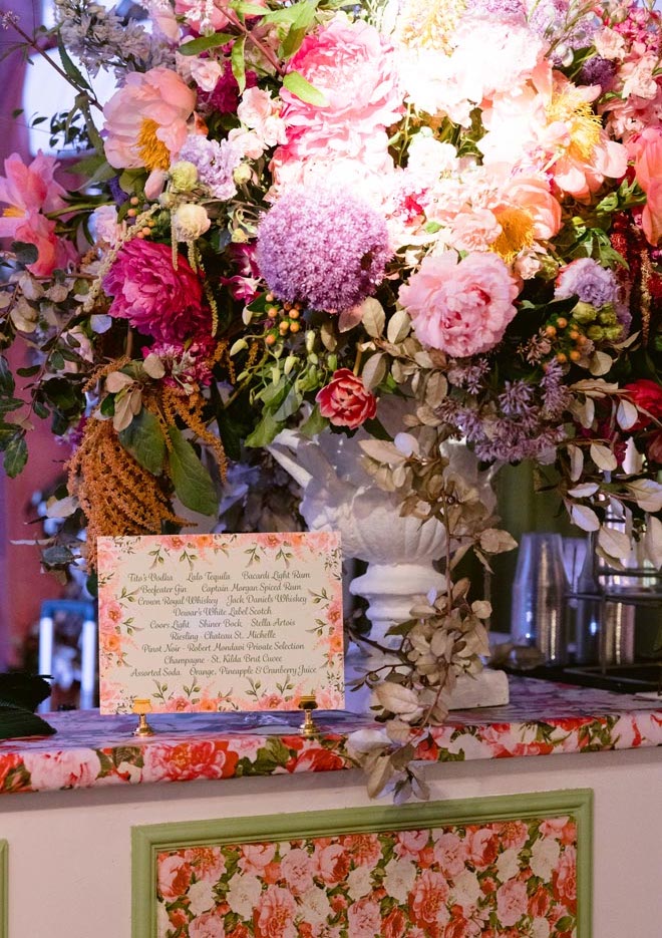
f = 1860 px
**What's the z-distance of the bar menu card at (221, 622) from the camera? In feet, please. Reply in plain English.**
Depth: 6.5 ft.

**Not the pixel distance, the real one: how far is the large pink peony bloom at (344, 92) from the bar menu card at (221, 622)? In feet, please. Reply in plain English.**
Best guess: 1.9 ft.

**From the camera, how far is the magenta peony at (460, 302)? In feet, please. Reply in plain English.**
Close to 6.4 ft.

